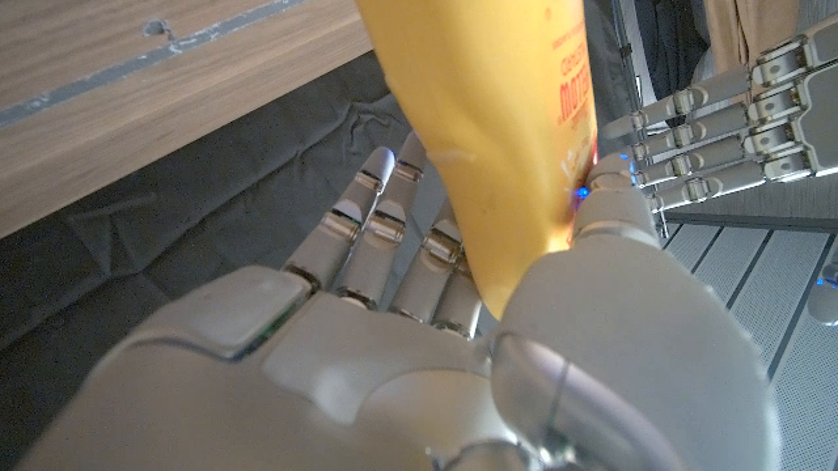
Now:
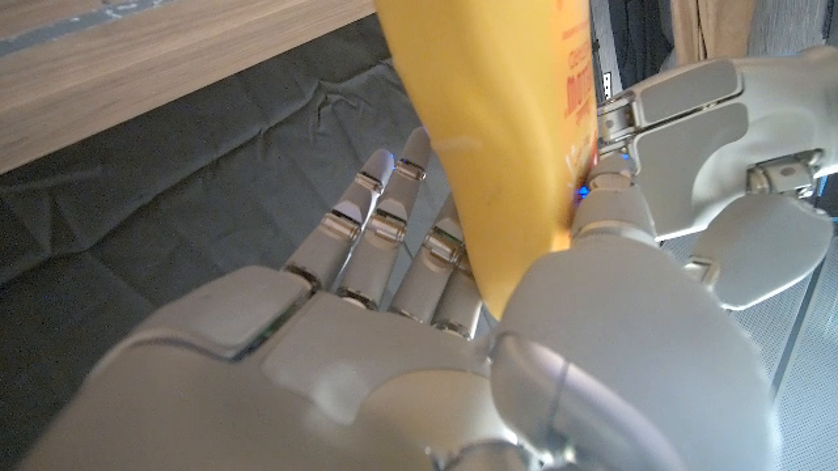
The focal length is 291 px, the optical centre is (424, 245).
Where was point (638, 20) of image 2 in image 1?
[668, 20]
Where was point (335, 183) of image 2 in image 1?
hidden
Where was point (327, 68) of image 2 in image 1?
[360, 89]
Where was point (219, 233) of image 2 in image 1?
[259, 252]
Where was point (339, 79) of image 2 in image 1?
[371, 98]
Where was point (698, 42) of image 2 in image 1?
[738, 38]
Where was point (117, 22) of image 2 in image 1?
[178, 57]
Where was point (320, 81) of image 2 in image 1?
[352, 102]
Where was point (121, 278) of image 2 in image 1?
[170, 297]
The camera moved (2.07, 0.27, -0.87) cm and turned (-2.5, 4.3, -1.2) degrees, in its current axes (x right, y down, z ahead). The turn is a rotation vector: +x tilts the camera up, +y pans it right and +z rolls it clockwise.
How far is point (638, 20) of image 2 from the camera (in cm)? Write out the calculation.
In image 1: (668, 20)
Lens distortion: small, but non-square pixels can throw off triangulation
Depth ≈ 136.9 cm
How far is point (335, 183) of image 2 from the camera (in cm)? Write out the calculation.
In image 1: hidden, so can't triangulate
Depth ≈ 53.7 cm
